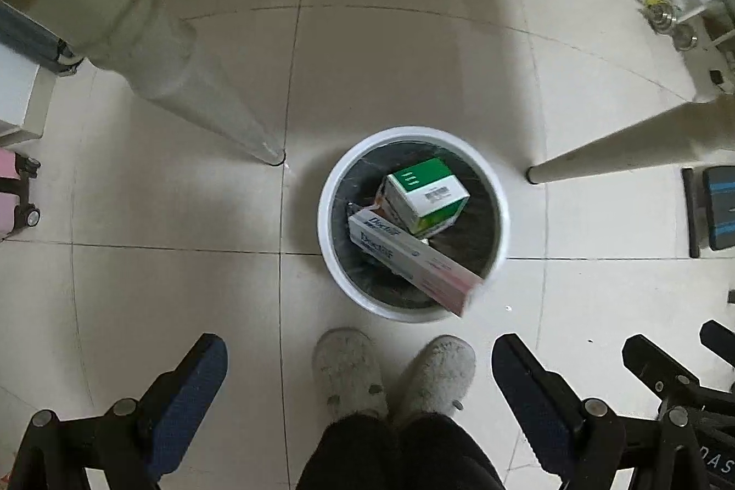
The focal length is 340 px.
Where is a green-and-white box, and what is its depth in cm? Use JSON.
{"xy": [425, 193], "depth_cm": 42.2}
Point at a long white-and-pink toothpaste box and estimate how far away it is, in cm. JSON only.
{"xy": [412, 260], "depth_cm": 40.7}
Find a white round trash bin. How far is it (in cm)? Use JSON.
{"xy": [332, 245], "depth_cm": 41.5}
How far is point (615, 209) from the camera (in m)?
0.695
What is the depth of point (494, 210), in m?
0.420
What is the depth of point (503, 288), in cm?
68.3
